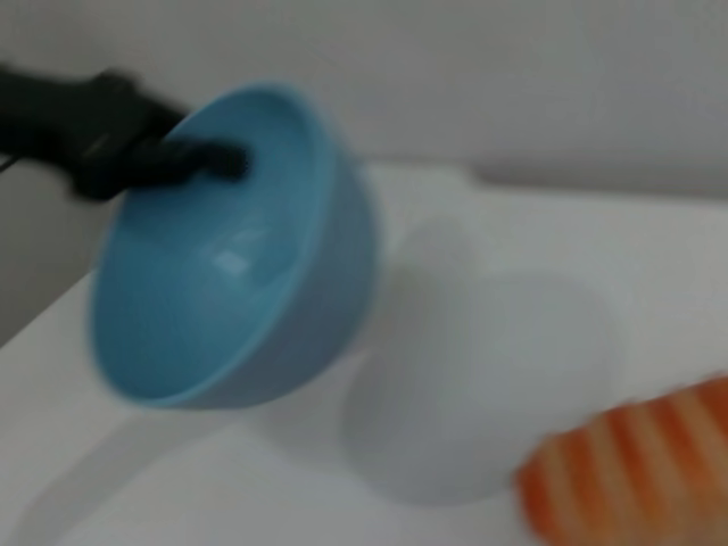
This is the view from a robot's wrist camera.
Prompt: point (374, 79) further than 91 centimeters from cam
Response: No

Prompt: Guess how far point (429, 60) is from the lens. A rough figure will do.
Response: It's about 51 centimeters away.

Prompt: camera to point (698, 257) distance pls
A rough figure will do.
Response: I'd say 38 centimeters.

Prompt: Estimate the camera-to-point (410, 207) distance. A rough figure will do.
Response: Around 57 centimeters.

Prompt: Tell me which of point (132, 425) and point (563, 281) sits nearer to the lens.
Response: The closer one is point (563, 281).

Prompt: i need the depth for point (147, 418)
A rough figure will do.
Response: Looks like 51 centimeters.

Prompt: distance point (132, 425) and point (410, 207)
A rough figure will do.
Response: Roughly 27 centimeters in a straight line.

